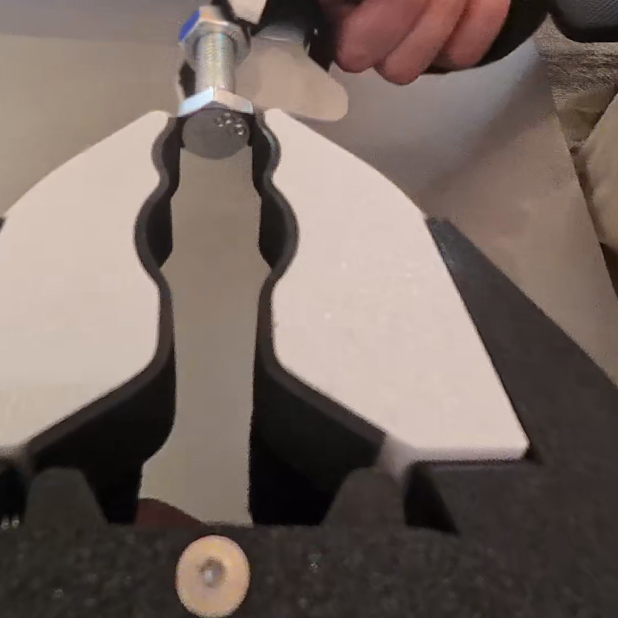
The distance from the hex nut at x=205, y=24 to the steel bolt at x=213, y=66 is 1.4 centimeters.
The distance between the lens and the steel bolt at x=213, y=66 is 12.9 centimeters.
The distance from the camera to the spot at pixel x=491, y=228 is 26.6 centimeters.
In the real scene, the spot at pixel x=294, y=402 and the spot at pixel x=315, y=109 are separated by 15.0 centimeters, point to point.
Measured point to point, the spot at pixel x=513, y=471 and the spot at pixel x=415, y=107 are 26.1 centimeters apart.
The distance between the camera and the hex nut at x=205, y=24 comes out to 13.3 centimeters.
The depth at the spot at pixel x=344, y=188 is 10.1 centimeters.
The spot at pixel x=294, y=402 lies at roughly 7.4 centimeters from the camera.
